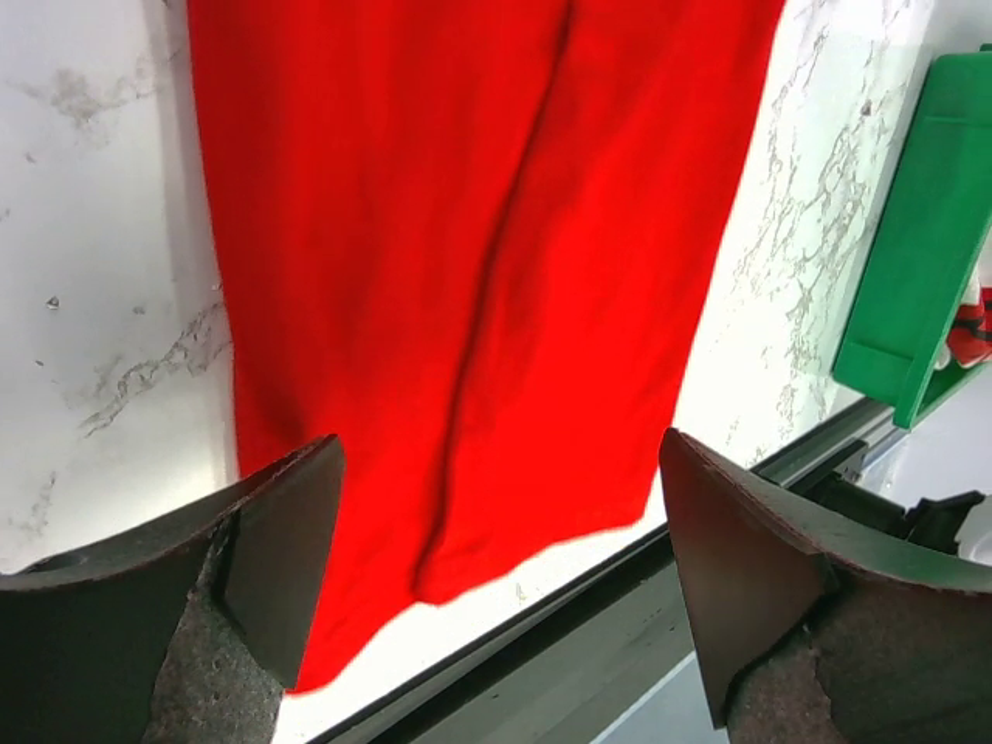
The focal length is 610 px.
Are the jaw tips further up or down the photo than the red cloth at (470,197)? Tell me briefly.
In the photo, the jaw tips appear further down.
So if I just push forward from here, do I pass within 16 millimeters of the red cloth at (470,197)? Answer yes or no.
No
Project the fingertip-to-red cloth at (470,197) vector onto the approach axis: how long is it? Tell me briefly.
66 millimeters in the pointing direction.
